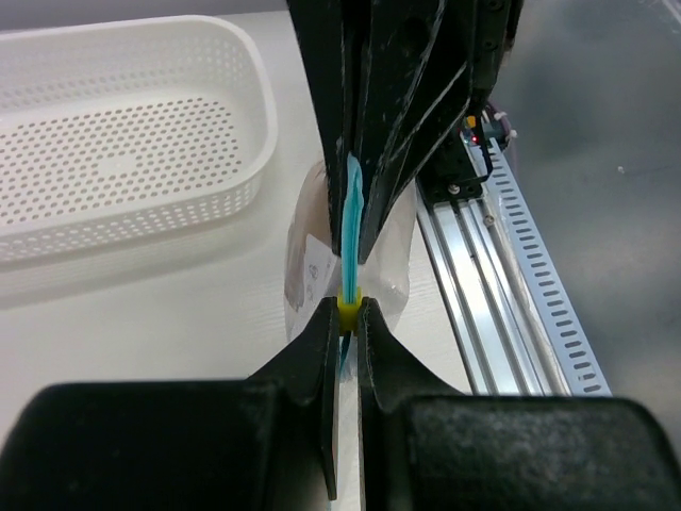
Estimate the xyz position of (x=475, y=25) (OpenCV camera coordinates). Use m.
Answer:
(0.039, -0.070, 0.124)

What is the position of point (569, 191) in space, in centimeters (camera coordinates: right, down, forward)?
(26.7, -7.8, 49.2)

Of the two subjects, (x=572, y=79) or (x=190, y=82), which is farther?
(x=572, y=79)

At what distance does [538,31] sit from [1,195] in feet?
2.387

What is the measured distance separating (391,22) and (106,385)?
0.103 metres

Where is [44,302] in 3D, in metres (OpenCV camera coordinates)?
(-0.289, 0.045, 0.393)

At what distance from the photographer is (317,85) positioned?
12.2cm

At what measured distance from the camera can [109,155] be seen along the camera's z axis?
0.464 meters

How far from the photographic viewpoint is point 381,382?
76 mm

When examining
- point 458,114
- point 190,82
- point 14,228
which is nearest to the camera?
point 458,114

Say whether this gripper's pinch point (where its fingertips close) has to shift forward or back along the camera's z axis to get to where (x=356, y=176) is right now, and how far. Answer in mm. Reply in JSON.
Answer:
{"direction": "back", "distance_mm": 20}

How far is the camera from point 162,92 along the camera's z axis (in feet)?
1.656

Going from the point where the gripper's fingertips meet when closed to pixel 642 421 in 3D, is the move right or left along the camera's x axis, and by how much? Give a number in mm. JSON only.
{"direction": "right", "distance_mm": 23}

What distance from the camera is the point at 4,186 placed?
0.438 metres

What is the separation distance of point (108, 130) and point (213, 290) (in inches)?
9.52

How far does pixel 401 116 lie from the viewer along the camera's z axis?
11.9 cm

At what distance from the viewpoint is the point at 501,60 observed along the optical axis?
0.141 meters

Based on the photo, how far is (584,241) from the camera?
18.25 inches

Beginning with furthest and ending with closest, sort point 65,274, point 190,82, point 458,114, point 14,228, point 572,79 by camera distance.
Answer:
point 572,79 → point 190,82 → point 65,274 → point 14,228 → point 458,114

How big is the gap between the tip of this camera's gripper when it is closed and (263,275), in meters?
0.285

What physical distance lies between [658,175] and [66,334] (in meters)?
0.683

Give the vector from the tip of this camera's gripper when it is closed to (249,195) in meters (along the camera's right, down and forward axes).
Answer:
(-0.099, -0.081, 0.273)

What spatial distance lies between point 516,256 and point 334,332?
389 mm

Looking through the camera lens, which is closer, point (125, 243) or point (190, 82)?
point (125, 243)

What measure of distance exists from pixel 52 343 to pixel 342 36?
1.324 feet

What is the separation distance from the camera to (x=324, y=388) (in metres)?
0.075

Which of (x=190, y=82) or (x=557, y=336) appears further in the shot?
(x=190, y=82)
